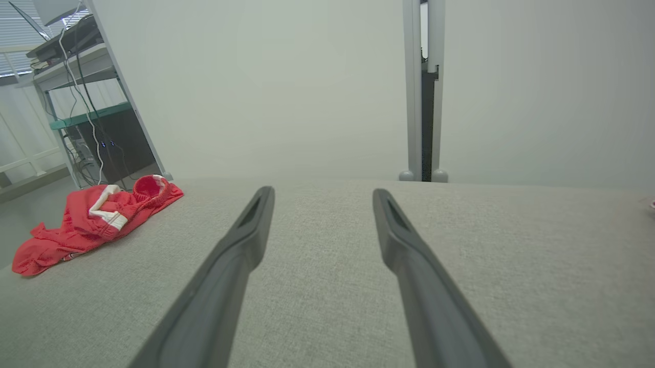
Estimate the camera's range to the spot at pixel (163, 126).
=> 96.4cm
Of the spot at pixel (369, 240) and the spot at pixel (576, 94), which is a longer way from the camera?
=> the spot at pixel (576, 94)
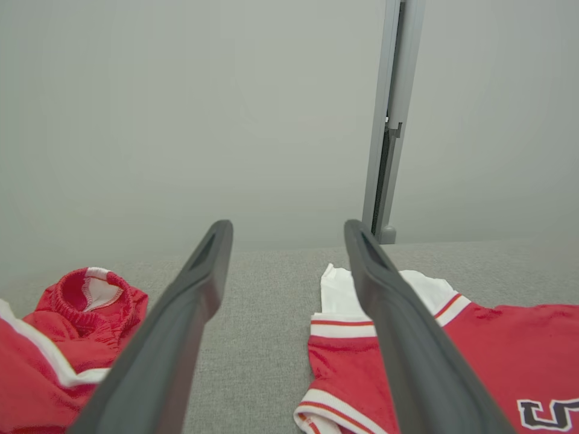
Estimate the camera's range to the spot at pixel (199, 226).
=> 70.2cm
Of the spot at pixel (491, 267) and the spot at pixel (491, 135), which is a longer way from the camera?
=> the spot at pixel (491, 135)
